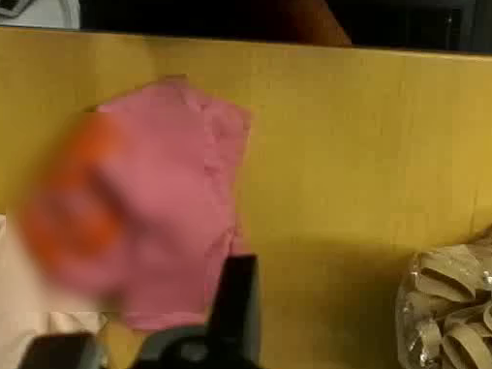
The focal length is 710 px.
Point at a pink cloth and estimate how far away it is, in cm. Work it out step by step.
Pixel: (170, 169)
Endpoints: (127, 323), (198, 92)
Size in pixels = sqrt((198 - 127)^2 + (323 - 92)^2) = 242 px
Physical size: about 20.7 cm
Depth = focal length * physical size / size in pixels = 710 * 20.7 / 242 = 60.7 cm
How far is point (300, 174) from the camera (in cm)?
60.8
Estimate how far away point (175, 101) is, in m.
0.580
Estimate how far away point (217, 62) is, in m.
0.585
